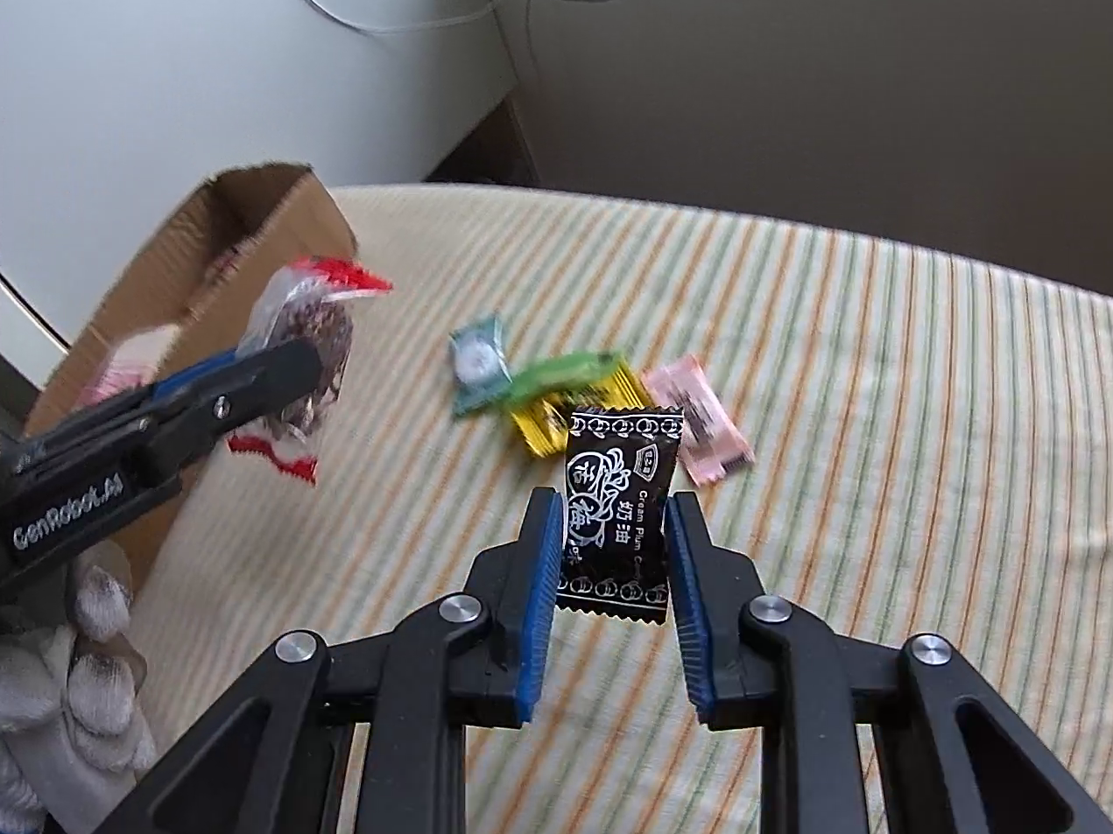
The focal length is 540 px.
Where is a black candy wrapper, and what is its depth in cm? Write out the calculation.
Pixel: (619, 471)
Edges: (609, 613), (627, 409)
Size in pixels = √((627 − 609)² + (613 − 409)²) = 205 px
Actual size ≈ 4.8 cm
Distance = focal length × actual size ÷ size in pixels = 540 × 4.8 ÷ 205 = 12.6 cm
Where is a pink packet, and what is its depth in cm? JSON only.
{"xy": [712, 443], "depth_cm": 17.9}
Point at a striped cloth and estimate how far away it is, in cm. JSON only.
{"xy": [1042, 474], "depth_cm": 14.4}
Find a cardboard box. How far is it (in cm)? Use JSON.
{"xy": [284, 206], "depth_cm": 22.8}
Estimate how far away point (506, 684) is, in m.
0.07
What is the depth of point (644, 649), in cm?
14.7
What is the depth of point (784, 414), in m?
0.18
